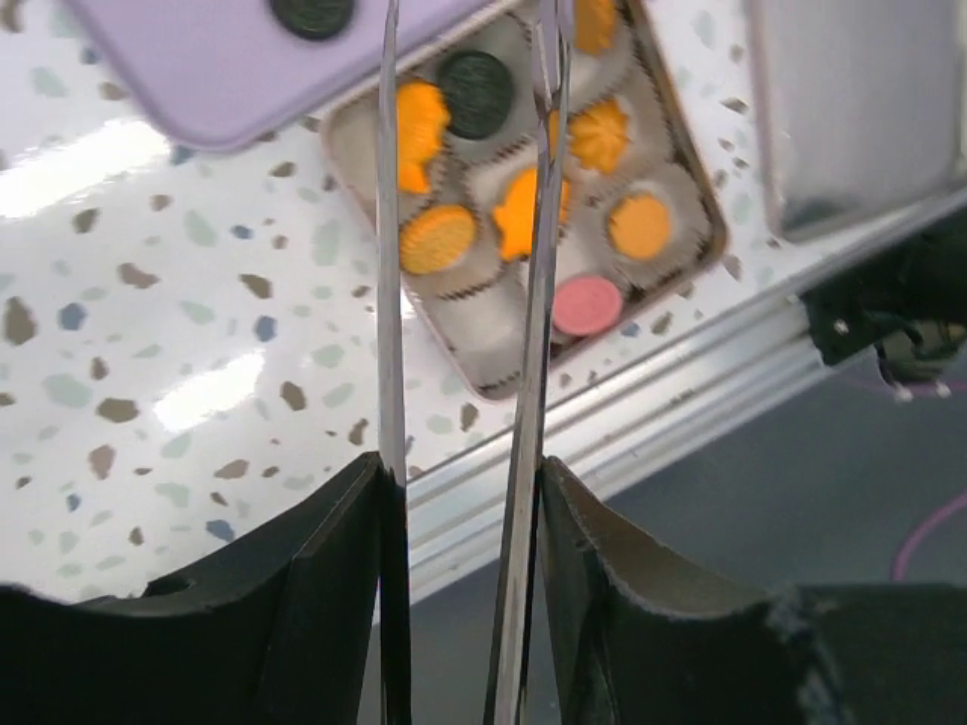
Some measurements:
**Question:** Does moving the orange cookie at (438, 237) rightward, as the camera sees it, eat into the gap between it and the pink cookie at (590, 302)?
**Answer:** Yes

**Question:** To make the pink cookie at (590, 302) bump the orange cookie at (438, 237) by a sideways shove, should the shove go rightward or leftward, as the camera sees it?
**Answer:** Leftward

